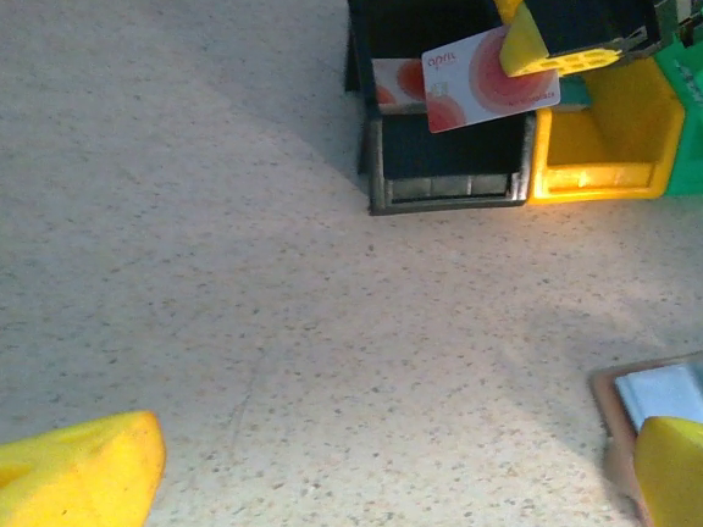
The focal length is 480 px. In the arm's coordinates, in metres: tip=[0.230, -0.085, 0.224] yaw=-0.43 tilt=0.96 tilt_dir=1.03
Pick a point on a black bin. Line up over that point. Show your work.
Black bin: pixel (446, 192)
Spot straight below the gripper: (339, 486)
Error right in the image ≈ 0.063 m
Error up in the image ≈ 0.195 m
Image right, in the arm's axes = (cos(yaw), sin(yaw)) = (cos(-0.43), sin(-0.43)) = (0.909, -0.417)
Image up, in the arm's axes = (-sin(yaw), cos(yaw)) = (0.417, 0.909)
Move = error right × image right + error up × image up = 0.063 × (0.909, -0.417) + 0.195 × (0.417, 0.909) = (0.139, 0.151) m
Goal = tip + move = (0.230, -0.085) + (0.139, 0.151) = (0.369, 0.066) m
Distance to move = √(0.139² + 0.151²) = 0.205 m
Lined up to begin with (within 0.02 m)? 0.205 ≥ 0.02, so no
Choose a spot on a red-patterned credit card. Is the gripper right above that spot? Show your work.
Red-patterned credit card: pixel (488, 82)
Spot straight below the gripper: (339, 486)
Error right in the image ≈ 0.073 m
Error up in the image ≈ 0.225 m
Image right, in the arm's axes = (cos(yaw), sin(yaw)) = (cos(-0.43), sin(-0.43)) = (0.909, -0.417)
Image up, in the arm's axes = (-sin(yaw), cos(yaw)) = (0.417, 0.909)
Move = error right × image right + error up × image up = 0.073 × (0.909, -0.417) + 0.225 × (0.417, 0.909) = (0.160, 0.174) m
Goal = tip + move = (0.230, -0.085) + (0.160, 0.174) = (0.390, 0.089) m
Distance to move = √(0.160² + 0.174²) = 0.236 m
Lined up (within 0.02 m)? 0.236 ≥ 0.02, so no
